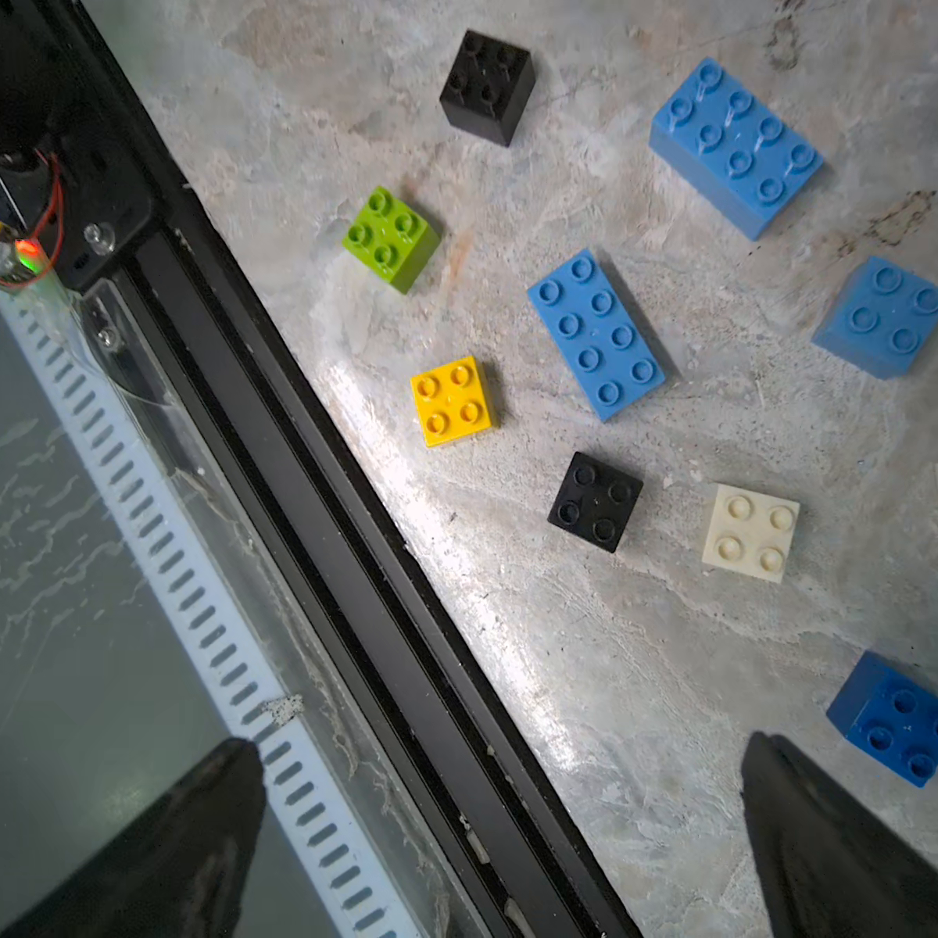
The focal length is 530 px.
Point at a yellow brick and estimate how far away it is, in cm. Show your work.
Position in the image: (450, 388)
Endpoints: (417, 410), (483, 392)
Size in the image = √((483 − 417)² + (410 − 392)²) = 68 px
Actual size ≈ 3.1 cm
Depth = focal length × actual size / size in the image = 530 × 3.1 / 68 = 24.2 cm
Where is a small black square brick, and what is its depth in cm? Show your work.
Position in the image: (492, 76)
Endpoints: (450, 72), (525, 102)
Size in the image = √((525 − 450)² + (102 − 72)²) = 81 px
Actual size ≈ 3.5 cm
Depth = focal length × actual size / size in the image = 530 × 3.5 / 81 = 22.9 cm
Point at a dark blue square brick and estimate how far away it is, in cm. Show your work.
Position in the image: (888, 714)
Endpoints: (871, 754), (918, 686)
Size in the image = √((918 − 871)² + (754 − 686)²) = 83 px
Actual size ≈ 3.0 cm
Depth = focal length × actual size / size in the image = 530 × 3.0 / 83 = 19.2 cm
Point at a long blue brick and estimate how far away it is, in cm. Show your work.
Position in the image: (721, 138)
Endpoints: (673, 95), (789, 200)
Size in the image = √((789 − 673)² + (200 − 95)²) = 156 px
Actual size ≈ 6.1 cm
Depth = focal length × actual size / size in the image = 530 × 6.1 / 156 = 20.7 cm
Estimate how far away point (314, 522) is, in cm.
26.8
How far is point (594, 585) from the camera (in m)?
0.244
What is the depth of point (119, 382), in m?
0.289
